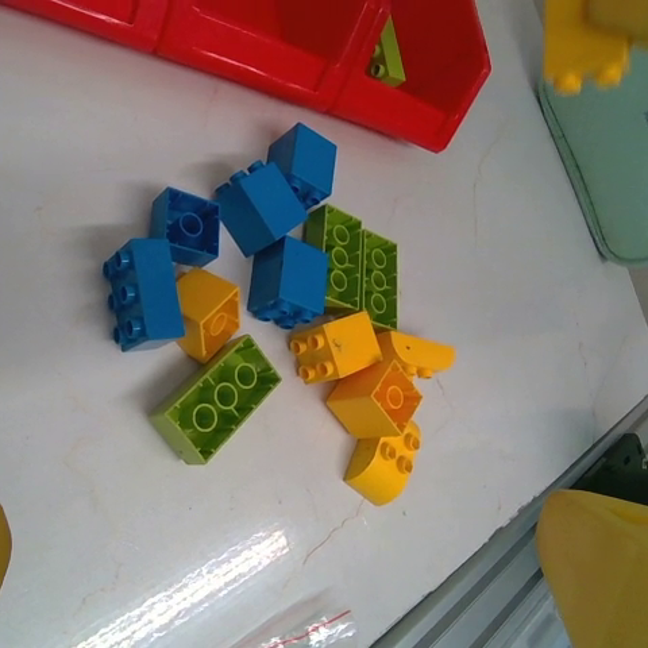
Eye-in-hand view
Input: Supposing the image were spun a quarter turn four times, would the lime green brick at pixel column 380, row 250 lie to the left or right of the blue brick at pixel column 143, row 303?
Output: Right.
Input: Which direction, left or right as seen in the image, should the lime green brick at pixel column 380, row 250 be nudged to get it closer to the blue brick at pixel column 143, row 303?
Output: Left.
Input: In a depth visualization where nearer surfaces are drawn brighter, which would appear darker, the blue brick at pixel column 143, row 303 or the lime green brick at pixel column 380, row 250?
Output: The lime green brick.
